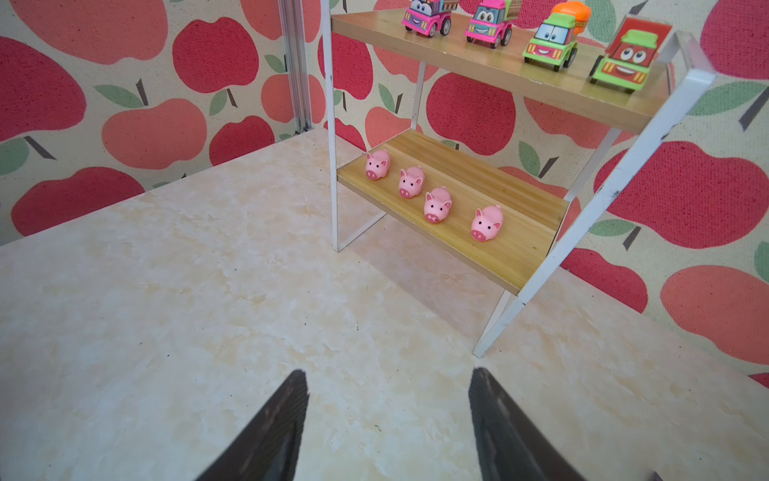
In this picture, how far from the camera is the truck seen at 551,47? Use inches. No need to be exact. -> 8 in
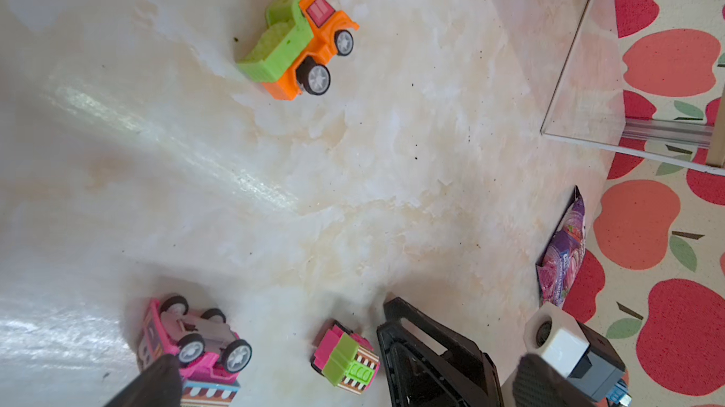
In this picture, how far from the camera is the orange truck seen at 306,35? Use inches. No need to be exact. -> 6 in
